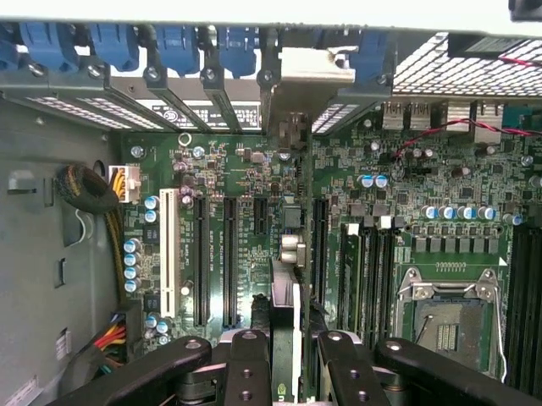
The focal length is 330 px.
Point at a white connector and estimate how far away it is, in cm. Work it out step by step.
Pixel: (130, 186)
Edges: (124, 166), (124, 202)
Size in the image = 202 − 166 = 36 px
Actual size ≈ 2.3 cm
Distance from the camera = focal length × actual size ÷ size in the image = 330 × 2.3 ÷ 36 = 21.1 cm
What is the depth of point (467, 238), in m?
0.228
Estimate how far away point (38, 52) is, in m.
0.106
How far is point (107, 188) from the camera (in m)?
0.193
